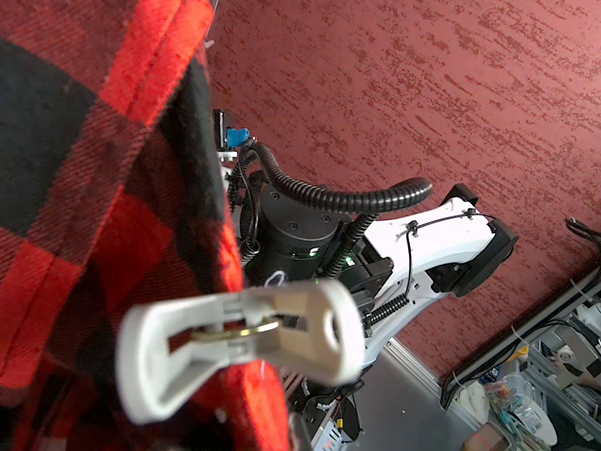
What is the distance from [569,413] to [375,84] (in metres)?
1.084

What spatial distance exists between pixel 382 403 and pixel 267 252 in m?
0.676

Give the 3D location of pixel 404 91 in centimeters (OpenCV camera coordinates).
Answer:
(21.7, -26.6, 78.9)

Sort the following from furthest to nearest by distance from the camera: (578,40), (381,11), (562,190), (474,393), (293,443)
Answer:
(474,393)
(381,11)
(562,190)
(578,40)
(293,443)

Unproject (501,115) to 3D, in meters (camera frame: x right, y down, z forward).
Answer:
(0.383, -0.196, 0.726)

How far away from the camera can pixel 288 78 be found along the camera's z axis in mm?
899

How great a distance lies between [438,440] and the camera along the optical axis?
2.594 feet

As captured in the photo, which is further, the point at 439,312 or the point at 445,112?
the point at 439,312

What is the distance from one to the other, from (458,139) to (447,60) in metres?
0.147

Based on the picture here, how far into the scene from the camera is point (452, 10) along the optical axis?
713 mm

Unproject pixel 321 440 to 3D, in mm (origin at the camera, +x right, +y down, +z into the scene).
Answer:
(35, 360, 649)

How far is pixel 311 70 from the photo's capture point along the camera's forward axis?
867mm

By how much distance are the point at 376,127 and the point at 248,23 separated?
407 mm

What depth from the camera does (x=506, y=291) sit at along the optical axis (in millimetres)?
812

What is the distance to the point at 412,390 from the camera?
0.860 meters

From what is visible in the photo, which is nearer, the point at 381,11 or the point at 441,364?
the point at 381,11

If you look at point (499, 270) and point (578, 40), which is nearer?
point (578, 40)

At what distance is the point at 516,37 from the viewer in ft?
2.238

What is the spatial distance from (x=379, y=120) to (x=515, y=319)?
1.653 ft

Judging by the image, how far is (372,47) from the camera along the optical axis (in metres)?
0.793

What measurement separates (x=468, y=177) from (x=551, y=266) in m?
0.230

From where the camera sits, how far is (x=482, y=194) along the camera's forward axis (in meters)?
0.780

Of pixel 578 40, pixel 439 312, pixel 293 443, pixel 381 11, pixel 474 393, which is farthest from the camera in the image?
pixel 474 393
